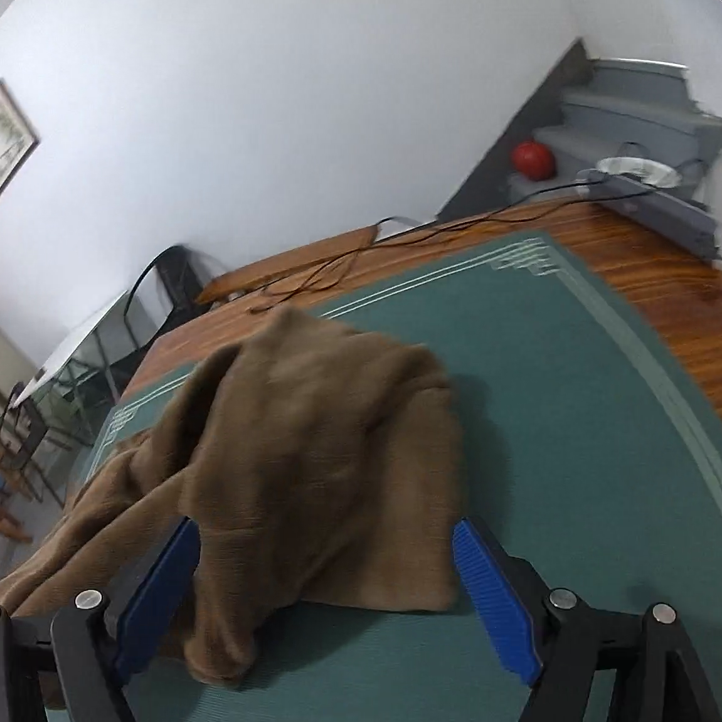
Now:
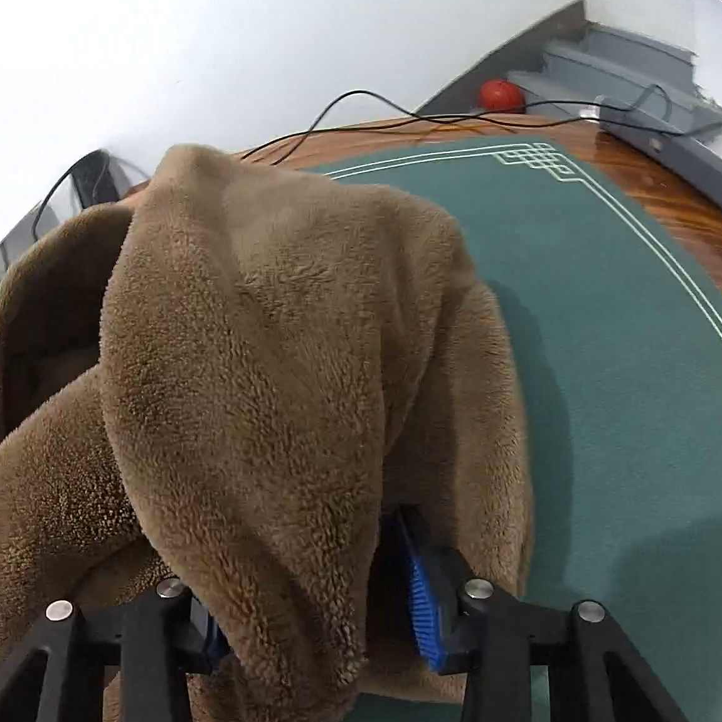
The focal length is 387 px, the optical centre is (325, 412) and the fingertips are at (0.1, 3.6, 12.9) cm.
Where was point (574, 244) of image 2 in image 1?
[537, 335]
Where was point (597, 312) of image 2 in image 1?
[544, 385]
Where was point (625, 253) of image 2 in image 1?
[577, 332]
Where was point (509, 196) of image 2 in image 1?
[498, 296]
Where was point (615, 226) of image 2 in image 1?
[575, 309]
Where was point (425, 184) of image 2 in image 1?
[439, 297]
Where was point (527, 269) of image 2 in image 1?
[503, 357]
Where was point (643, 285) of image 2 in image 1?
[586, 356]
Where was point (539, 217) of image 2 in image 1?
[518, 311]
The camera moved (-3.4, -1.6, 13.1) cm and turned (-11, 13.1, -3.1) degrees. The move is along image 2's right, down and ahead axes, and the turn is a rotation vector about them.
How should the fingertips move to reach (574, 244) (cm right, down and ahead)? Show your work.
Match in image 1: (537, 335)
Lens distortion: too large to triangulate
Depth by eye ≈ 18.7 cm
Right of the camera ≈ 15.5 cm
Down from the camera ≈ -10.5 cm
From the fingertips = (right, down, depth) − fingertips = (15.5, -10.5, 18.7) − (0.1, 3.6, 12.9) = (15.4, -14.1, 5.8) cm
Between the fingers? no
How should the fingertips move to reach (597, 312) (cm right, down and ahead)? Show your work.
Match in image 1: (544, 385)
Lens distortion: too large to triangulate
Depth by eye ≈ 15.9 cm
Right of the camera ≈ 14.1 cm
Down from the camera ≈ -5.2 cm
From the fingertips = (right, down, depth) − fingertips = (14.1, -5.2, 15.9) − (0.1, 3.6, 12.9) = (14.0, -8.8, 3.0) cm
Between the fingers? no
